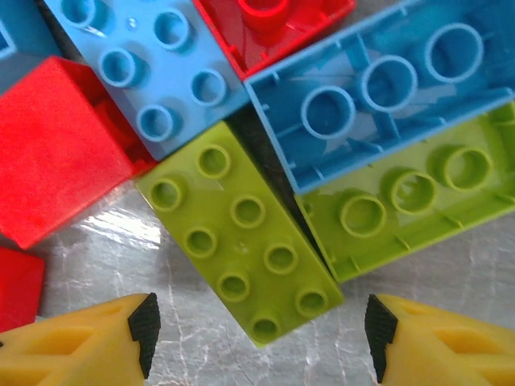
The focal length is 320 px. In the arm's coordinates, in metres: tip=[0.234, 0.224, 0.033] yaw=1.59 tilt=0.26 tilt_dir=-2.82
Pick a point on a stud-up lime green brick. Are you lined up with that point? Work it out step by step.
Stud-up lime green brick: at (239, 233)
Spot straight below the gripper: (262, 308)
Error right in the image ≈ -0.007 m
Error up in the image ≈ 0.023 m
Image right, in the arm's axes = (cos(yaw), sin(yaw)) = (cos(1.59), sin(1.59)) = (-0.019, 1.000)
Image up, in the arm's axes = (-sin(yaw), cos(yaw)) = (-1.000, -0.019)
Move = error right × image right + error up × image up = -0.007 × (-0.019, 1.000) + 0.023 × (-1.000, -0.019) = (-0.023, -0.007) m
Target = tip + move = (0.234, 0.224) + (-0.023, -0.007) = (0.211, 0.217) m
Length of the move = √((-0.023)² + (-0.007)²) = 0.024 m
Lined up (within 0.02 m)? 0.024 ≥ 0.02, so no
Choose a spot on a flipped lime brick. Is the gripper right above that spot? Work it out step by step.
Flipped lime brick: at (410, 202)
Spot straight below the gripper: (262, 308)
Error right in the image ≈ 0.045 m
Error up in the image ≈ 0.030 m
Image right, in the arm's axes = (cos(yaw), sin(yaw)) = (cos(1.59), sin(1.59)) = (-0.019, 1.000)
Image up, in the arm's axes = (-sin(yaw), cos(yaw)) = (-1.000, -0.019)
Move = error right × image right + error up × image up = 0.045 × (-0.019, 1.000) + 0.030 × (-1.000, -0.019) = (-0.031, 0.044) m
Target = tip + move = (0.234, 0.224) + (-0.031, 0.044) = (0.203, 0.268) m
Length of the move = √((-0.031)² + 0.044²) = 0.054 m
Lined up (within 0.02 m)? 0.054 ≥ 0.02, so no
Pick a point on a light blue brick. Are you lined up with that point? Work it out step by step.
Light blue brick: at (154, 72)
Spot straight below the gripper: (262, 308)
Error right in the image ≈ -0.028 m
Error up in the image ≈ 0.067 m
Image right, in the arm's axes = (cos(yaw), sin(yaw)) = (cos(1.59), sin(1.59)) = (-0.019, 1.000)
Image up, in the arm's axes = (-sin(yaw), cos(yaw)) = (-1.000, -0.019)
Move = error right × image right + error up × image up = -0.028 × (-0.019, 1.000) + 0.067 × (-1.000, -0.019) = (-0.066, -0.029) m
Target = tip + move = (0.234, 0.224) + (-0.066, -0.029) = (0.168, 0.195) m
Length of the move = √((-0.066)² + (-0.029)²) = 0.072 m
Lined up (within 0.02 m)? 0.072 ≥ 0.02, so no
